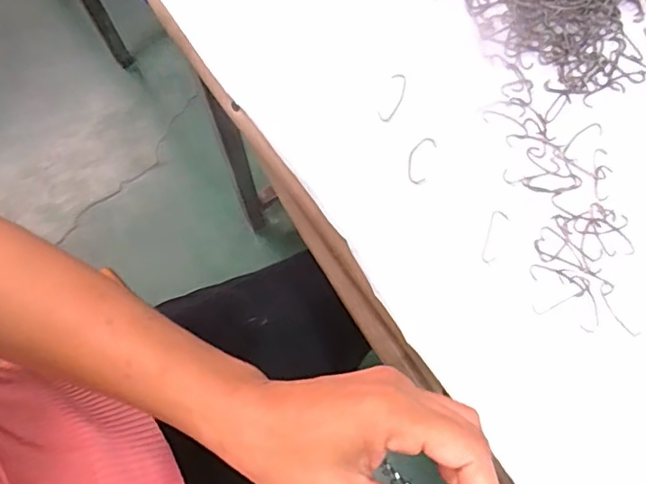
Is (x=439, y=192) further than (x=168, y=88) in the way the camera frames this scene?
No

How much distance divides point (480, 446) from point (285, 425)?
0.083 meters

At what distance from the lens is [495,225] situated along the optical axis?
15.65 inches

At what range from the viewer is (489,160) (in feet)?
1.340

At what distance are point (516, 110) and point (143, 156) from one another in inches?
38.83

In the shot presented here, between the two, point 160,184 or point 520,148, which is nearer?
point 520,148

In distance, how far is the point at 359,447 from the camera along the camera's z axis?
0.758ft

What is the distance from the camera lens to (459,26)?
0.439 meters

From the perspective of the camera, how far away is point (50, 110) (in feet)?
4.200

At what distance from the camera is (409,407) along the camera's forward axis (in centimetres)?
23.4

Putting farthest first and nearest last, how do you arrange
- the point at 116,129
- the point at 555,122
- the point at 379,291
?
the point at 116,129 → the point at 555,122 → the point at 379,291

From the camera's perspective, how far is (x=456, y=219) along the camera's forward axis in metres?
0.398

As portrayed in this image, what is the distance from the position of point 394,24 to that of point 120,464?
1.169ft

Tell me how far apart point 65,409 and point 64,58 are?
1158mm

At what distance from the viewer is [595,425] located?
36.5 centimetres

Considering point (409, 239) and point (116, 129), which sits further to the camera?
point (116, 129)

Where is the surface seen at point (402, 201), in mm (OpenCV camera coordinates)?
(56, -29, 398)

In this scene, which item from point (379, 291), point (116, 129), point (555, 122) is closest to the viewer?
point (379, 291)

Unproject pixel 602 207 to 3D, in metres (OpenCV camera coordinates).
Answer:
(0.200, -0.025, 0.403)

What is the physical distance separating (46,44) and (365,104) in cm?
113.6

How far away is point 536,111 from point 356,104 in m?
0.136

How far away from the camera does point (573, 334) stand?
38.1cm

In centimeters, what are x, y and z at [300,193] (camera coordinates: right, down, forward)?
(-1.7, -3.7, 43.0)
